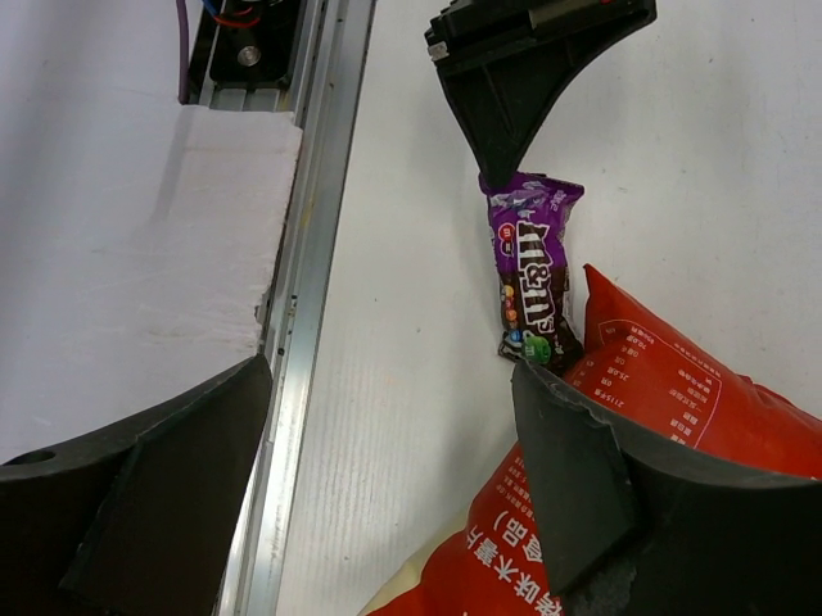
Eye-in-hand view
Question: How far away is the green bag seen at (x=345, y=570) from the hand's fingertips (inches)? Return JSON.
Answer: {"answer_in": null}

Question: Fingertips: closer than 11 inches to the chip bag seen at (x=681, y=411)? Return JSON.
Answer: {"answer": true}

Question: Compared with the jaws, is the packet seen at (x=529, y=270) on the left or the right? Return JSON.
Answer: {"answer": "right"}

